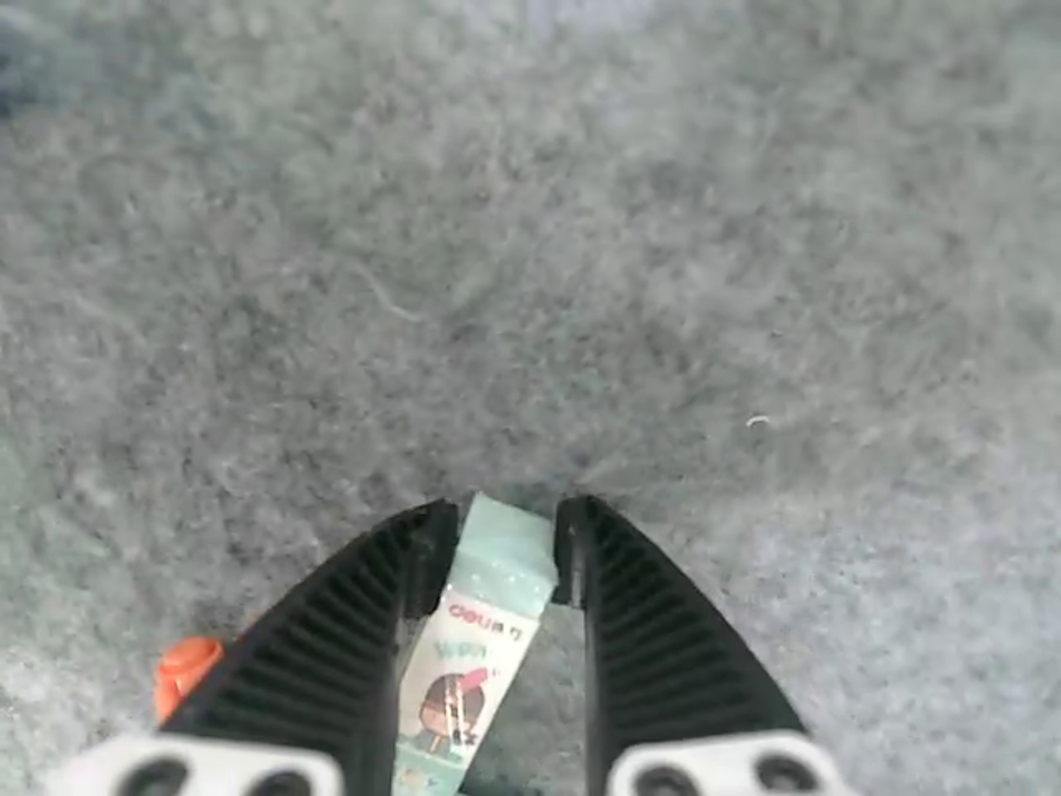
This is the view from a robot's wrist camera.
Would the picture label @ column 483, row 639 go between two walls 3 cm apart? yes
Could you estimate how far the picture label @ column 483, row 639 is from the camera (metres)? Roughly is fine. 0.12 m or so.
